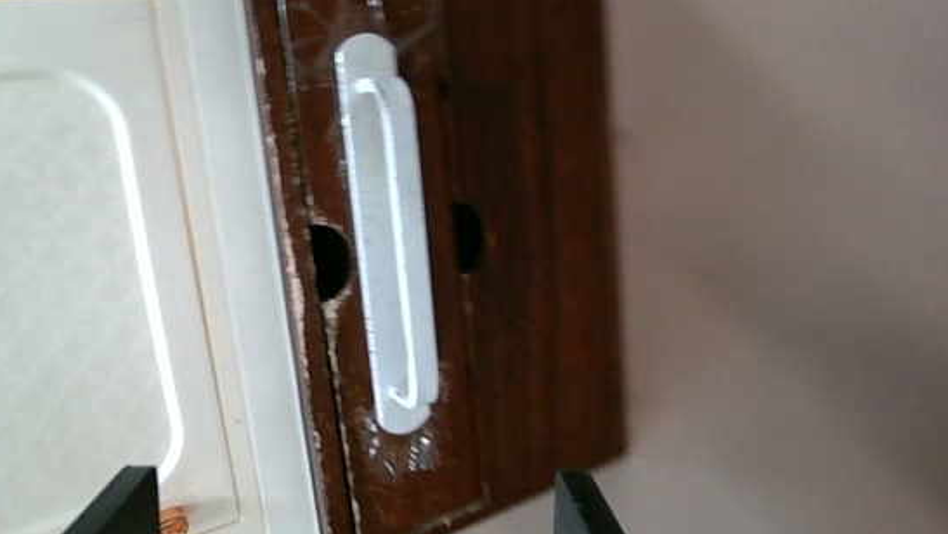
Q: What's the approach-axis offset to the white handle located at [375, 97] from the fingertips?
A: 18.1 centimeters forward.
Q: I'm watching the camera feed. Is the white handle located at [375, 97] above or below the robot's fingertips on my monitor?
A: Above.
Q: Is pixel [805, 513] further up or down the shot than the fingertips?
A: Down.
